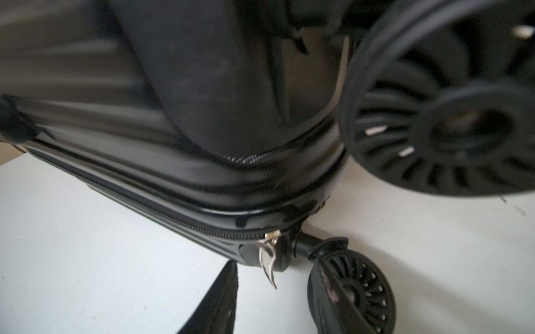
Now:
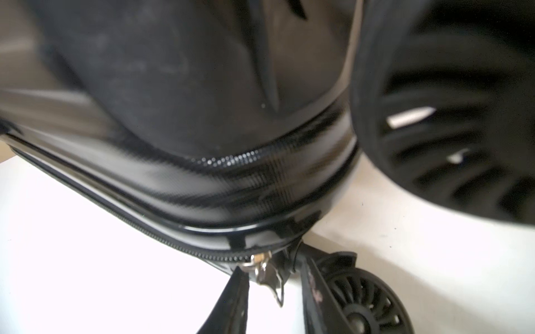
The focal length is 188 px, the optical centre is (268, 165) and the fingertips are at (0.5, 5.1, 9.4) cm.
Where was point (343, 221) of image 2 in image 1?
[337, 213]
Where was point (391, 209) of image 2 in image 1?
[378, 203]
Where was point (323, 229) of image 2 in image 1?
[319, 221]
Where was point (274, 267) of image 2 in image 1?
[279, 249]
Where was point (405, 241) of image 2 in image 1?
[390, 230]
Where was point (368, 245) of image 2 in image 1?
[359, 233]
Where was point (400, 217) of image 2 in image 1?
[386, 210]
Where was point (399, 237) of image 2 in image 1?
[386, 227]
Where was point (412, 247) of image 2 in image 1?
[396, 235]
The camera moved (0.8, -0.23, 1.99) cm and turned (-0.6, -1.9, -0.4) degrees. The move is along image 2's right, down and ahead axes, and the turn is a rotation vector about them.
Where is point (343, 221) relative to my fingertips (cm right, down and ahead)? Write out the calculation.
In image 1: (337, 213)
Lens distortion: small
With the camera's turn undone = (337, 213) rotated by (0.6, 1.9, 0.4) degrees = (344, 212)
Shift in y = 212 - 221 = -9 px, too small to triangulate
Depth ~ 18.4 cm
Right of the camera ~ 7.4 cm
Down from the camera ~ 5.1 cm
From the fingertips = (right, down, depth) - fingertips = (7.4, 5.1, 18.4) - (0.5, 5.1, 9.4) = (6.9, 0.0, 9.0) cm
Would the fingertips close on that exact spot? no
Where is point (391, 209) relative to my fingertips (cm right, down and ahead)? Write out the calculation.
In image 1: (378, 203)
Lens distortion: small
With the camera's turn undone = (378, 203) rotated by (0.6, 1.9, 0.4) degrees = (386, 203)
Shift in y = 203 - 209 = -6 px, too small to triangulate
Depth ~ 18.4 cm
Right of the camera ~ 12.1 cm
Down from the camera ~ 4.1 cm
From the fingertips = (right, down, depth) - fingertips = (12.1, 4.1, 18.4) - (0.5, 5.1, 9.4) = (11.6, -1.0, 9.0) cm
Would the fingertips close on that exact spot? no
